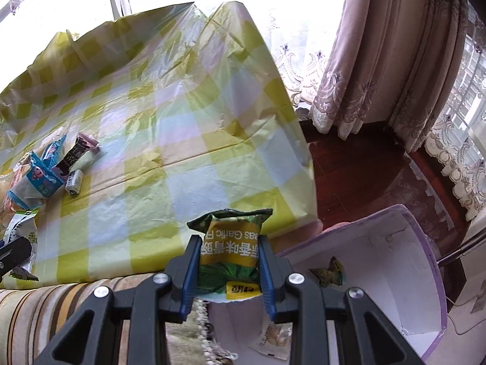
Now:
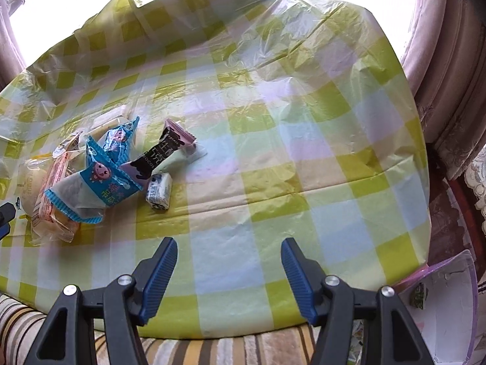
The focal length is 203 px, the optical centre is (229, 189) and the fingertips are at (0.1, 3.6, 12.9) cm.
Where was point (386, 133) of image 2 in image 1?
[247, 103]
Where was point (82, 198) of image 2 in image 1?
[28, 192]
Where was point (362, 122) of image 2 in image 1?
[229, 100]
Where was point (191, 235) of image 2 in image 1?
[89, 208]
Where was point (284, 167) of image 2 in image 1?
[153, 151]
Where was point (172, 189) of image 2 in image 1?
[83, 180]
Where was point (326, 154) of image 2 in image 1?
[193, 134]
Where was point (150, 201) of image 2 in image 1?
[67, 189]
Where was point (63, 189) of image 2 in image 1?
[17, 188]
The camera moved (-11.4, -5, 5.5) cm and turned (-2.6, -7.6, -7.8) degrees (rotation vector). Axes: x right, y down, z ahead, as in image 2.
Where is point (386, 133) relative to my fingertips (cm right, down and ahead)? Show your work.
Same point in image 1: (247, 103)
Lens distortion: too large to triangulate
Depth by eye ≈ 18.1 cm
Right of the camera ≈ 18.6 cm
Down from the camera ≈ -6.6 cm
Offset = (right, down, depth) - fingertips = (18.6, -6.6, 18.1) - (0.1, 3.6, 12.9) = (18.5, -10.2, 5.2) cm
Between the fingers? no
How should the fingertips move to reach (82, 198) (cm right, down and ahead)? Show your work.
Same point in image 1: (28, 192)
Lens distortion: too large to triangulate
Depth by eye ≈ 15.3 cm
Right of the camera ≈ -13.8 cm
Down from the camera ≈ 0.9 cm
Offset = (right, down, depth) - fingertips = (-13.8, 0.9, 15.3) - (0.1, 3.6, 12.9) = (-13.9, -2.7, 2.4) cm
Between the fingers? no
